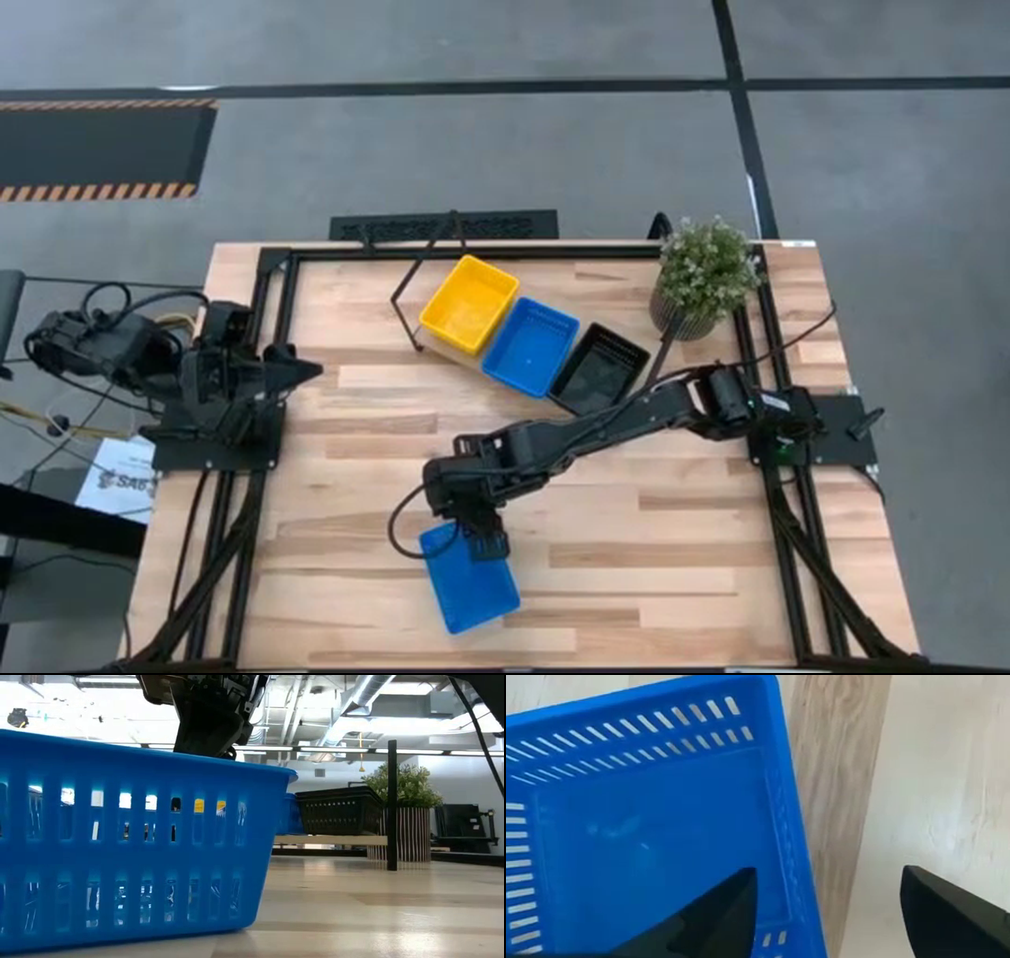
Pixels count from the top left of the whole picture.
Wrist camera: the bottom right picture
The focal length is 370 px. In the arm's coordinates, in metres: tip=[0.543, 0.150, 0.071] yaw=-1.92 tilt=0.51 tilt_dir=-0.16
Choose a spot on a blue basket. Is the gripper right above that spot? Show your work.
Blue basket: at (600, 841)
Spot straight below the gripper: (831, 878)
Gap right in the picture ≈ -0.116 m
Gap up in the picture ≈ 0.018 m
Picture right, in the arm's axes = (cos(yaw), sin(yaw)) = (cos(-1.92), sin(-1.92)) = (-0.342, -0.940)
Picture up, in the arm's axes = (-sin(yaw), cos(yaw)) = (0.940, -0.342)
Move = gap right × picture right + gap up × picture up = -0.116 × (-0.342, -0.940) + 0.018 × (0.940, -0.342) = (0.057, 0.103) m
New position = tip + move = (0.543, 0.150) + (0.057, 0.103) = (0.600, 0.253) m
Distance to move = √(0.057² + 0.103²) = 0.118 m
Lined up (within 0.02 m)? 0.118 ≥ 0.02, so no
